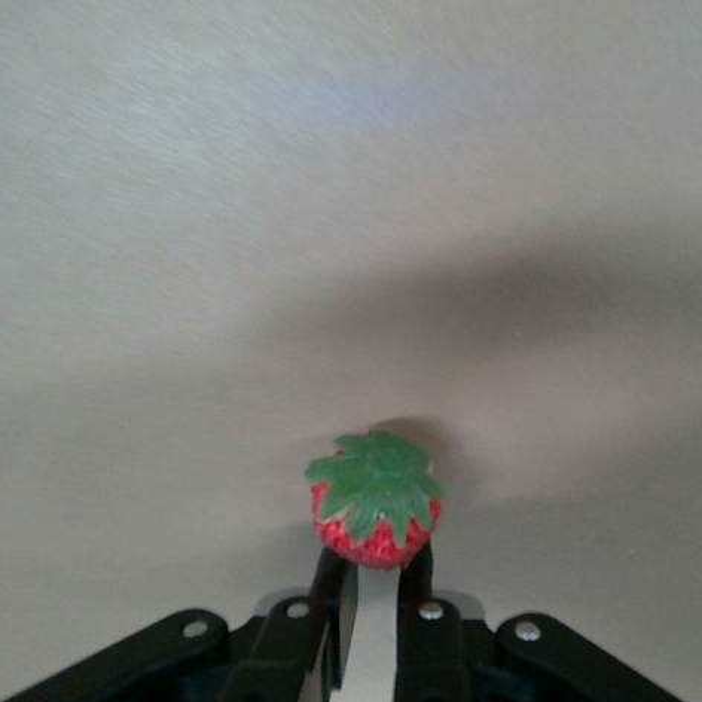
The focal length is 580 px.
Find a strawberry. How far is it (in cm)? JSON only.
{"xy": [375, 491], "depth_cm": 13.8}
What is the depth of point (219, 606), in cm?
17.7
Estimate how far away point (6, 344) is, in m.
0.157
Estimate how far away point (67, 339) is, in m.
0.156
